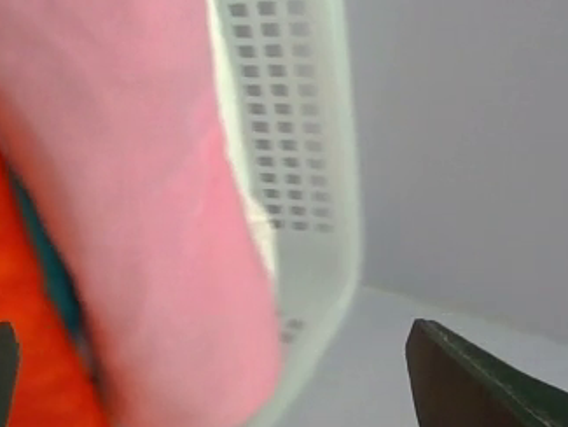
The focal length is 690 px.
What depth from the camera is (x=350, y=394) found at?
352 millimetres

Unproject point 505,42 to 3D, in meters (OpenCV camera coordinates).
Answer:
(0.098, -0.075, 0.314)

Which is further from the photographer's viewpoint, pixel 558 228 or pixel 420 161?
pixel 420 161

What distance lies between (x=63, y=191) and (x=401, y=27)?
194 mm

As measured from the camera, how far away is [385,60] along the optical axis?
1.154 feet

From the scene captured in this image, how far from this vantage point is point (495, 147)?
1.115ft

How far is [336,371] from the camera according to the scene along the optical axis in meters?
0.365

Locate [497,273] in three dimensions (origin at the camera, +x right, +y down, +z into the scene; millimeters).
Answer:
(113, 32, 372)

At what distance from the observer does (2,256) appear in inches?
8.46

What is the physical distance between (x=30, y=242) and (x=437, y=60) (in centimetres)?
21.1

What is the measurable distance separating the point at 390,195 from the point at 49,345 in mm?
219

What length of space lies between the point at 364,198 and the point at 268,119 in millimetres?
97

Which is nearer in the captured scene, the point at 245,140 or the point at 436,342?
the point at 436,342

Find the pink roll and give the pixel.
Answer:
(95,123)

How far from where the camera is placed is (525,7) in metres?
0.303

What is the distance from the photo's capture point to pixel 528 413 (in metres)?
0.094

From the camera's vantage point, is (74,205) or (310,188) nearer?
(74,205)

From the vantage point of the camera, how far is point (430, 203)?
0.378 metres
